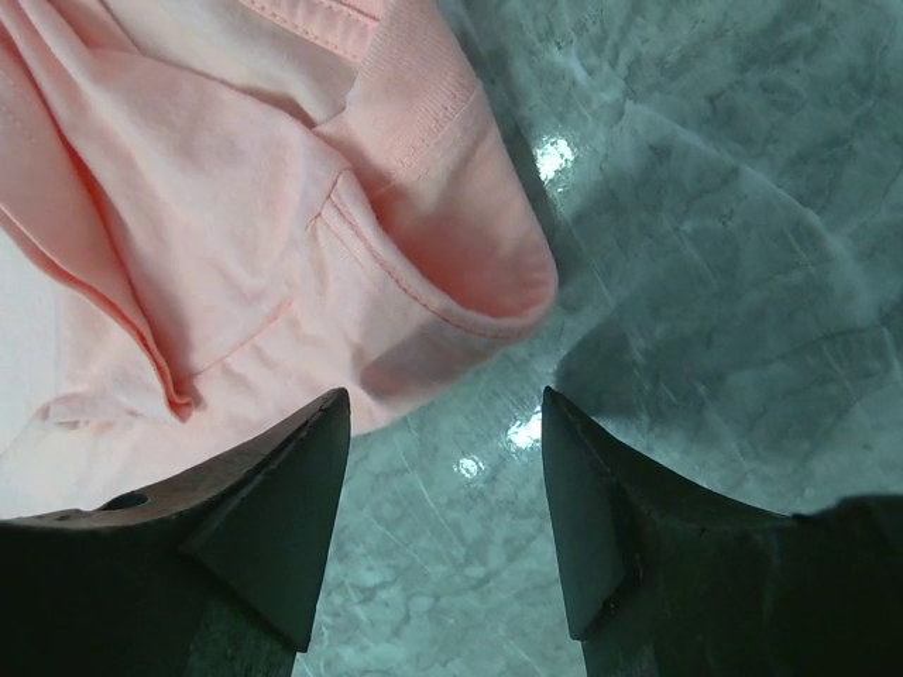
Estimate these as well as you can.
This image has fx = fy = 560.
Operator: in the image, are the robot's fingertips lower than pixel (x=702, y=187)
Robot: Yes.
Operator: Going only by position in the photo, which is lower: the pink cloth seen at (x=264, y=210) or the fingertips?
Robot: In the photo, the fingertips appear lower than the pink cloth seen at (x=264, y=210).
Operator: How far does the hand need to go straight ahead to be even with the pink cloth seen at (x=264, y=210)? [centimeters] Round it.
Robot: Around 5 cm forward.
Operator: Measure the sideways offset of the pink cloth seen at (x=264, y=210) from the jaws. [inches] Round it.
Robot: Estimate: 2 in left.
